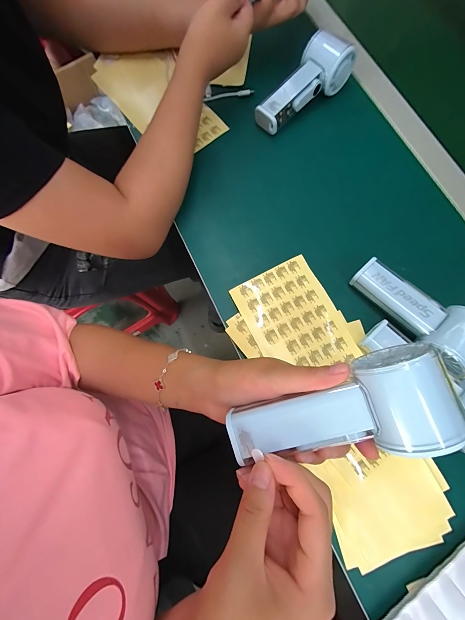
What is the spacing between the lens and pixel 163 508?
0.373 metres

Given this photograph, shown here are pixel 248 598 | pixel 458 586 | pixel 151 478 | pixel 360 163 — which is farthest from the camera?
pixel 360 163

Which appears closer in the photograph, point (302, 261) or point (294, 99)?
point (302, 261)

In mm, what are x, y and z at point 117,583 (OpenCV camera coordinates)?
(-86, 205, 203)

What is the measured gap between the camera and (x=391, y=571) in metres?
0.275

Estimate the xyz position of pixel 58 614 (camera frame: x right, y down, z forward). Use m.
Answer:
(-0.111, 0.194, 0.173)

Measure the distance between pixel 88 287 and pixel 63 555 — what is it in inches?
17.38

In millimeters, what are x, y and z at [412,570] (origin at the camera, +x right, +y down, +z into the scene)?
(183, 265, 276)

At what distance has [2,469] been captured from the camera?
18.8 centimetres

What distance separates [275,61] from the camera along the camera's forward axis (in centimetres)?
42.2

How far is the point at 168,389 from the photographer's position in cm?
24.9

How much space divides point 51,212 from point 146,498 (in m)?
0.361

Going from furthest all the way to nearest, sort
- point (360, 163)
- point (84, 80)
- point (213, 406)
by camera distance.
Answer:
point (84, 80), point (360, 163), point (213, 406)

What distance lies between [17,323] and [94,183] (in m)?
0.168

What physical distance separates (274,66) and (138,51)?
0.223 meters

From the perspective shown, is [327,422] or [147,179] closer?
[327,422]

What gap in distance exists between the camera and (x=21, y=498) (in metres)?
0.189

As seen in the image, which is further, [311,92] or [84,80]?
[84,80]

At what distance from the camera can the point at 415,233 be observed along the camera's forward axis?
463mm

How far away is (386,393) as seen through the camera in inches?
6.75

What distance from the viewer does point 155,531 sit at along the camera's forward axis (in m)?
0.350

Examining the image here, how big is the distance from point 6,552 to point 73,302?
0.460 meters

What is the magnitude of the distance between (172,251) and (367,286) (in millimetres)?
359
